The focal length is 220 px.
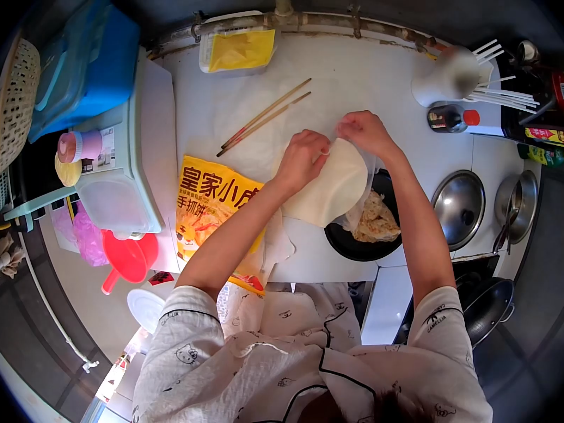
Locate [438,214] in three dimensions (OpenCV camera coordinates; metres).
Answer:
(0.396, 0.008, 0.443)

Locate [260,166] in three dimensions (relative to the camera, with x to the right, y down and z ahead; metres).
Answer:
(-0.046, -0.094, 0.445)

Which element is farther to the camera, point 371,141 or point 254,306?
point 254,306

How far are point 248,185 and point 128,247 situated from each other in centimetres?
41.6

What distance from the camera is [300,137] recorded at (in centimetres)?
34.4

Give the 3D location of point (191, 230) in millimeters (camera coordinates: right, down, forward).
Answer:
(-192, 41, 430)

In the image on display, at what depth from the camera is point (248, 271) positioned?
470mm

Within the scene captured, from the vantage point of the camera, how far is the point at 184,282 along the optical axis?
262mm

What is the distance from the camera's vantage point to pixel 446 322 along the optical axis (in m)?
0.174

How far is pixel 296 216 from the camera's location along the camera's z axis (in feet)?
1.537

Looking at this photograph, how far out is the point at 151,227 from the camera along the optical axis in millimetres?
358

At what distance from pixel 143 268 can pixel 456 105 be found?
850 mm

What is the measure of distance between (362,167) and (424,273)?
0.235 meters

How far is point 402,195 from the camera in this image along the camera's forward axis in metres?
0.278

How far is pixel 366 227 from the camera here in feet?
1.494

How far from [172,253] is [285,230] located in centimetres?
32.8

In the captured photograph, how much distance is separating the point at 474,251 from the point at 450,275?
471mm

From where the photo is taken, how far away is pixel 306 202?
0.451 meters

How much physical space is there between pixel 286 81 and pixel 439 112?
1.073ft
